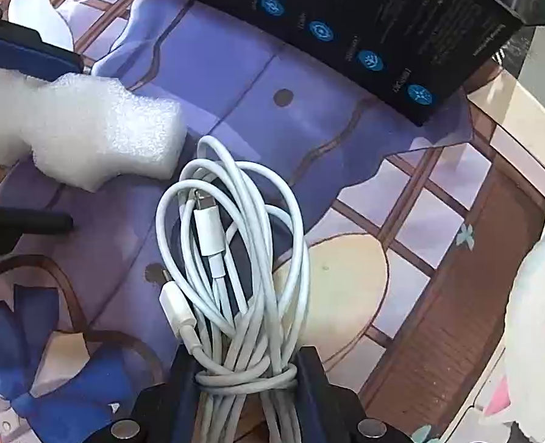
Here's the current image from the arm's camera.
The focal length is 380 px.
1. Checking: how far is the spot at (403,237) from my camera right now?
5.3 inches.
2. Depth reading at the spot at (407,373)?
4.9 inches.
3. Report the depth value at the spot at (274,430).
4.3 inches.
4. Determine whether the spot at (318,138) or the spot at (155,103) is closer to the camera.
The spot at (155,103).
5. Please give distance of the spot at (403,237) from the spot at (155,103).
3.9 inches.
